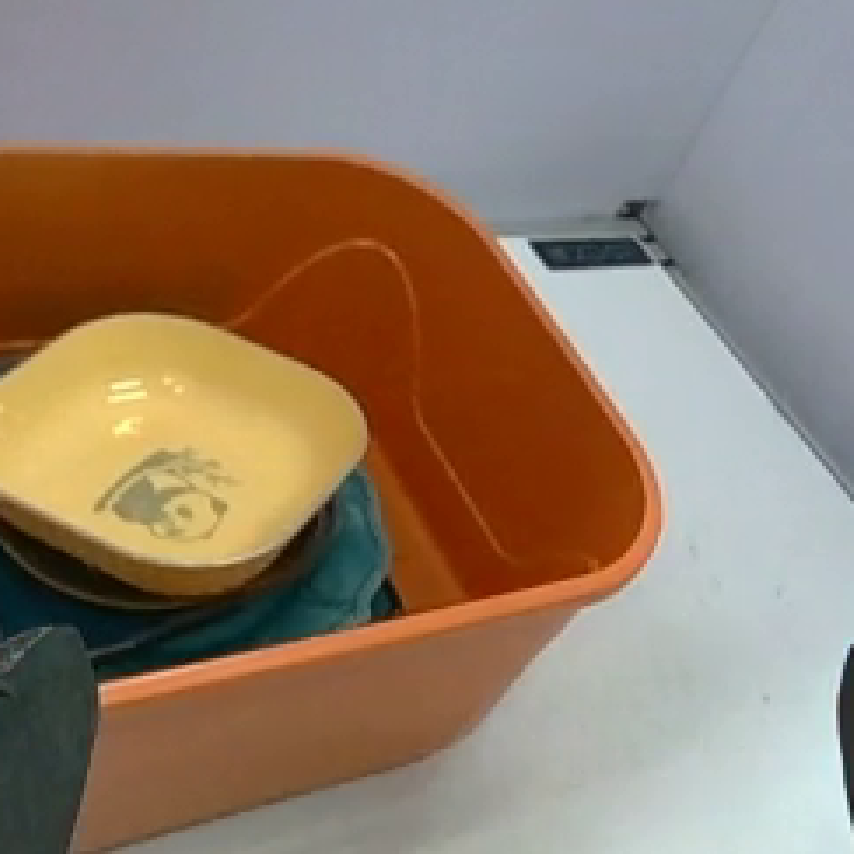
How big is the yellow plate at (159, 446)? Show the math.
Physical size ≈ 13.7 cm
Edges: (12, 371), (309, 520)
Size in the image = √((309 − 12)² + (520 − 371)²) = 332 px
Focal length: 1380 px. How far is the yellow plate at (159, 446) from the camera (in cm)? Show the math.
Distance from the camera = focal length × physical size / size in the image = 1380 × 13.7 / 332 = 56.9 cm
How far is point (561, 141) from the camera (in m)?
1.01
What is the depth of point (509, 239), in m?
1.02
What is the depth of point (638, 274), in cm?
103.9
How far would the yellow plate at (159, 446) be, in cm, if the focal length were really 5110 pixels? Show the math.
Distance from the camera = focal length × physical size / size in the image = 5110 × 13.7 / 332 = 210.9 cm
